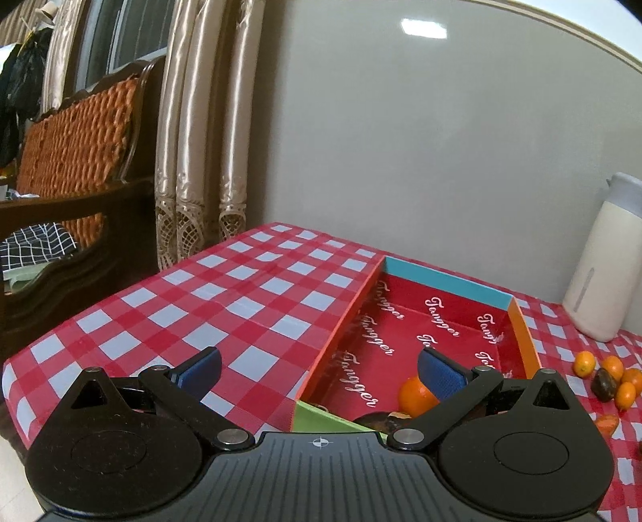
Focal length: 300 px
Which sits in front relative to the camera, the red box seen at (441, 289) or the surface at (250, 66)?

The red box seen at (441, 289).

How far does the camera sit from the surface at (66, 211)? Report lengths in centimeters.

Roughly 42 centimeters.

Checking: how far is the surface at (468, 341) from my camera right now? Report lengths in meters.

Roughly 0.30 meters.

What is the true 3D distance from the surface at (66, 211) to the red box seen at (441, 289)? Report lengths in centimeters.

Roughly 66 centimeters.

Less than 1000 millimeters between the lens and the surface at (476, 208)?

Yes.

